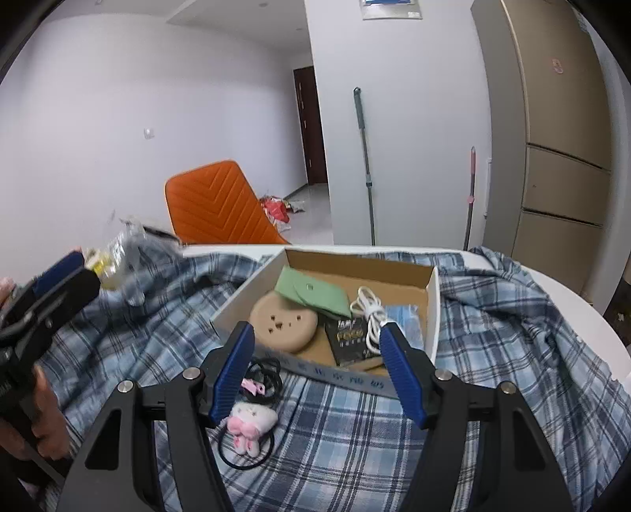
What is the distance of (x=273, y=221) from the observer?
2485 mm

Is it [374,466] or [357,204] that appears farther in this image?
[357,204]

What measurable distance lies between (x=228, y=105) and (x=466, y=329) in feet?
9.17

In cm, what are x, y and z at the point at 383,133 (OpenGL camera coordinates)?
(37.0, 69.7, -113.1)

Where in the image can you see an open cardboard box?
[431, 299]

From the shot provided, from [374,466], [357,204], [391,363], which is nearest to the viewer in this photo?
[391,363]

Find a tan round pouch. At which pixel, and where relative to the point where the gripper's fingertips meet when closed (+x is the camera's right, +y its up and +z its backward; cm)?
(282, 321), offset (-3.8, -3.1, -14.4)

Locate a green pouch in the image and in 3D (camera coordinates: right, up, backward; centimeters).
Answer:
(313,293), at (-0.1, -3.6, -29.2)

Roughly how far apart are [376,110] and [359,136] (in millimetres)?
182

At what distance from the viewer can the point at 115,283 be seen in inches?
11.16

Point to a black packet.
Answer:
[349, 336]

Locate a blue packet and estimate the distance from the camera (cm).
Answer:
(406,317), 25.2 cm

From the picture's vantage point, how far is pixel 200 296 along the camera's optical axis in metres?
0.34

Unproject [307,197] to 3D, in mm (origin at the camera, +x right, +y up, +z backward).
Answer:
(-97, 982, -3562)

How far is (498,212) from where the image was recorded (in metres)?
0.93

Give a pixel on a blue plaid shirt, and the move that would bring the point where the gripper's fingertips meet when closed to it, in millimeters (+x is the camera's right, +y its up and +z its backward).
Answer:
[129, 331], offset (-292, -71, -160)

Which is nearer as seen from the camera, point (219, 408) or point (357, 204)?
point (219, 408)

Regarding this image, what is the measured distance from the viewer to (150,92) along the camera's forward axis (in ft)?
3.95

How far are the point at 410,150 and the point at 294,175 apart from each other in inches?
111.54

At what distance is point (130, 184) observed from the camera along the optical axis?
4.232 ft

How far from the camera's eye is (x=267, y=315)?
27.9 cm

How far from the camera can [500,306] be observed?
0.24 meters

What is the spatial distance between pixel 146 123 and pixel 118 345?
183.9 cm
